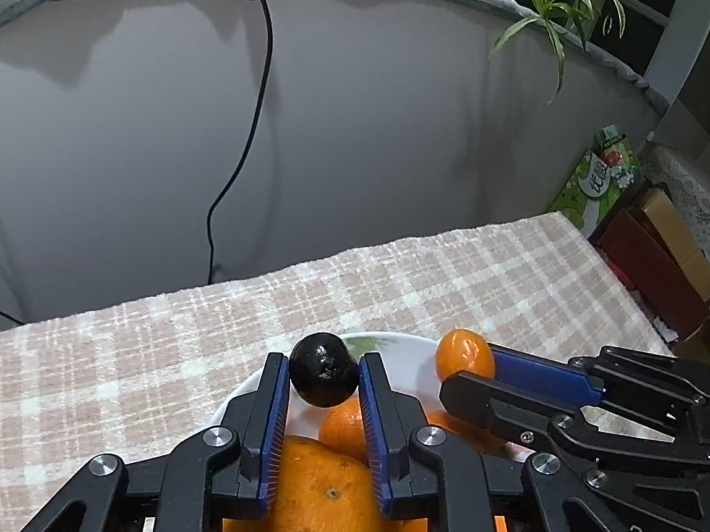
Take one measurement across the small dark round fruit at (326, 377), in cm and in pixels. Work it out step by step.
Real span: about 2.4 cm
Endpoints: (303, 338), (341, 402)
Span in pixels = sqrt((341 - 303)^2 + (402 - 338)^2) = 74 px
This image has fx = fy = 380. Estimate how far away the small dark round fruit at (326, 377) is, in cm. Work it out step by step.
Depth = focal length * real span / span in pixels = 380 * 2.4 / 74 = 12.3 cm
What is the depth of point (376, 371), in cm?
10.8
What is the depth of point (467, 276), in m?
0.277
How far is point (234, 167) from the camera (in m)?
0.344
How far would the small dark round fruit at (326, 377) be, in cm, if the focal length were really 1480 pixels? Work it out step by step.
Depth = focal length * real span / span in pixels = 1480 * 2.4 / 74 = 48.0 cm
